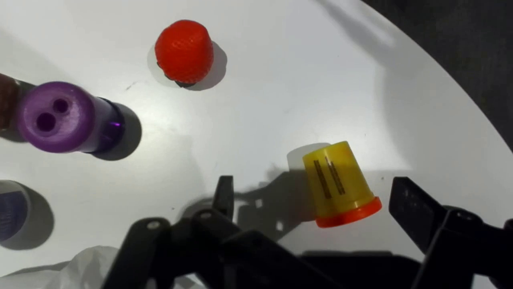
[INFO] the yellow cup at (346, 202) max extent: 5.6 cm
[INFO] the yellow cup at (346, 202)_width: 4.0 cm
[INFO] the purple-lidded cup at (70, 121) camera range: 18.1 cm
